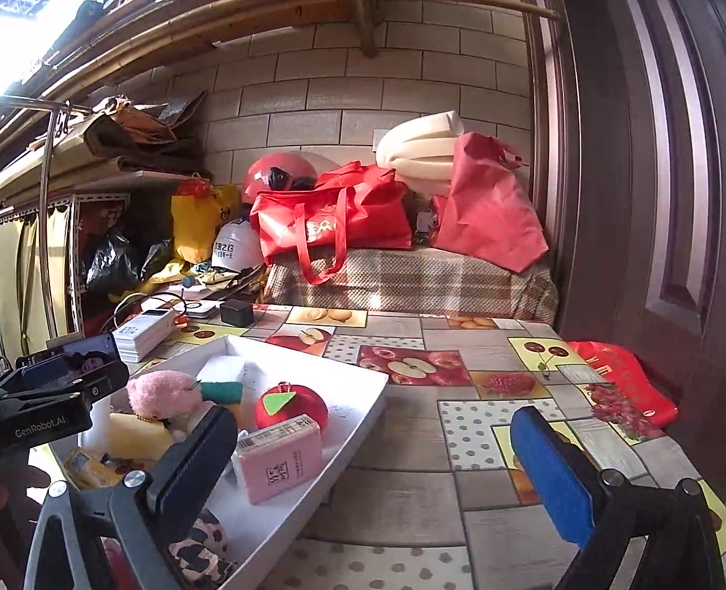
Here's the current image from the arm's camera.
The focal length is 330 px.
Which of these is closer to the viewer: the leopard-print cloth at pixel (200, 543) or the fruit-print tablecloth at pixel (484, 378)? The leopard-print cloth.
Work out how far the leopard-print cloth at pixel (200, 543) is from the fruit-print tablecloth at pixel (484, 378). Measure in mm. 399 millimetres.
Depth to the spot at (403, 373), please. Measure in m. 0.442 metres.
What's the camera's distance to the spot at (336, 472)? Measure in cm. 23.3 centimetres.
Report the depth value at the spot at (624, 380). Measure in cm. 54.3 centimetres.
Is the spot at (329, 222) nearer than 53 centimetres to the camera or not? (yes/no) No.
